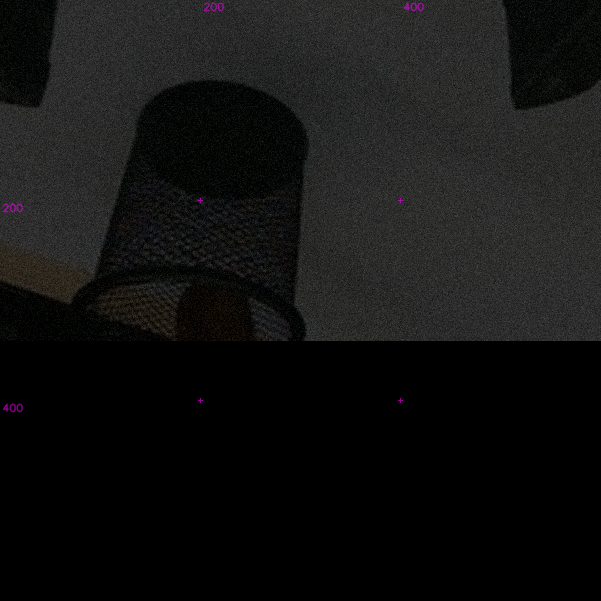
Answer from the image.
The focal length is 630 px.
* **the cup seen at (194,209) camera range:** 9.5 inches.
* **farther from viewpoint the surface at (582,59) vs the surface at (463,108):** The surface at (463,108).
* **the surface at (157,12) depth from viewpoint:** 9.9 inches.
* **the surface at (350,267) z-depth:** 15.8 inches.
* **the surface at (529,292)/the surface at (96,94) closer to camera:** The surface at (96,94).
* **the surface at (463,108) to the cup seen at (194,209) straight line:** 5.1 inches.
